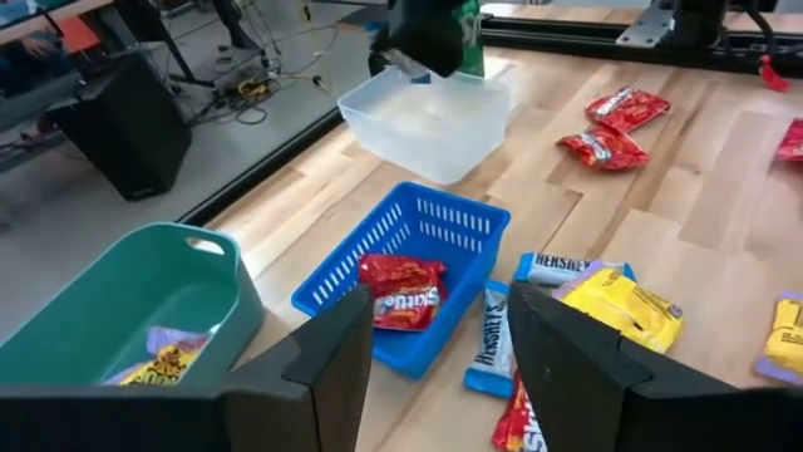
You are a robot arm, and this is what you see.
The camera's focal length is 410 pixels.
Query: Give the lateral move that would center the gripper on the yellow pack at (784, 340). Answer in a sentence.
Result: The horizontal offset in the image from the tool tip to the yellow pack at (784, 340) is 23.0 cm to the right.
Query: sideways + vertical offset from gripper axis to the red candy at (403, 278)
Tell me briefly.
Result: You'd move 1.2 cm to the left and 10.2 cm down.
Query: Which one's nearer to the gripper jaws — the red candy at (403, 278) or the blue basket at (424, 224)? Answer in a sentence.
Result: Of the red candy at (403, 278) and the blue basket, the one the claw is nearest to is the red candy.
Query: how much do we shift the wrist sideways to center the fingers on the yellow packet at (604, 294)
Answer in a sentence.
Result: To be in line with the yellow packet at (604, 294), the fingertips should slide 13.0 cm to the right.
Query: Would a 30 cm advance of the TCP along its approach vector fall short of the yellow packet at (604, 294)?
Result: No.
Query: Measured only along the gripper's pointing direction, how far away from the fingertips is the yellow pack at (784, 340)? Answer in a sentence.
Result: In the pointing direction, the distance still to close between the jaws and the yellow pack at (784, 340) is 12.0 cm.
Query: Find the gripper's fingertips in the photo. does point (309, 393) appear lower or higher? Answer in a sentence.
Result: Point (309, 393) is lower in the photo.
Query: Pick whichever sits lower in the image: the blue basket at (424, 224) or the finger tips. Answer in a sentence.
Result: In the image, the finger tips appear lower than the blue basket at (424, 224).
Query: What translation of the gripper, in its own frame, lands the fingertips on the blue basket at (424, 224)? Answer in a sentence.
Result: Move the gripper 0.7 cm to the right, 7.2 cm down and 27.0 cm forward.
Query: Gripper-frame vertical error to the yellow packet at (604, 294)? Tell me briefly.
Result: You'd move 8.6 cm down.
